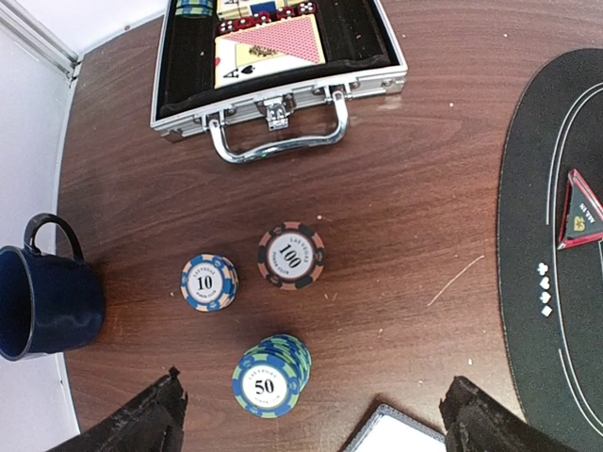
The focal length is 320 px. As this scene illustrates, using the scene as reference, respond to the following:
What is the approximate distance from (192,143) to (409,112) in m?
0.18

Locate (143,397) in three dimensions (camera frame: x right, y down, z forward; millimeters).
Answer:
(-48, 47, 74)

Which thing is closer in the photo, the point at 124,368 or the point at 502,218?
the point at 502,218

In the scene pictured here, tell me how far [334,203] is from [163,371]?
191 millimetres

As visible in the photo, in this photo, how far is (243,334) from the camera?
0.22m

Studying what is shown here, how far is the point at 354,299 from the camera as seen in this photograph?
8.43 inches

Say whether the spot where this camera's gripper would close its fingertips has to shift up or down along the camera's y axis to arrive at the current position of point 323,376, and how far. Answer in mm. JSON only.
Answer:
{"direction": "down", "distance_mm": 46}

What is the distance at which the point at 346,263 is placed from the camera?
21.9 centimetres

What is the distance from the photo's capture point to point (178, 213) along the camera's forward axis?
24.4cm

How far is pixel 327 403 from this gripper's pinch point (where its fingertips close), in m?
0.13

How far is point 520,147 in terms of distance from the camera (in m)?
0.21

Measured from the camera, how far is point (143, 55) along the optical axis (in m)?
0.29

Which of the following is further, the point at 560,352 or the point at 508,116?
the point at 508,116

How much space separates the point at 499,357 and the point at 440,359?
4.7 centimetres

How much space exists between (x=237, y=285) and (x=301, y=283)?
0.06m

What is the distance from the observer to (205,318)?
8.90 inches

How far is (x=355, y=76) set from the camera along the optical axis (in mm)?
208

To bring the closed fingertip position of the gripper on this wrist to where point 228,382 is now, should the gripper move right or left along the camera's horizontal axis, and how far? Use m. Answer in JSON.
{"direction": "left", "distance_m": 0.062}

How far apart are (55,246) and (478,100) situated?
43.3 centimetres

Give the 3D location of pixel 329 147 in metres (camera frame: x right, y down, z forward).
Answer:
(0.015, -0.067, 0.236)

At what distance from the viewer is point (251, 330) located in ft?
0.72

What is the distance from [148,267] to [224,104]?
0.477 ft

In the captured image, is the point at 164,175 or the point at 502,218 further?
the point at 164,175

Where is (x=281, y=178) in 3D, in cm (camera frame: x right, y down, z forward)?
(-2.1, -4.3, 23.6)

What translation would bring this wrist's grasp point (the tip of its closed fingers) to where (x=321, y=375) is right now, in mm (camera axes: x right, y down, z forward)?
(7, 45, 115)
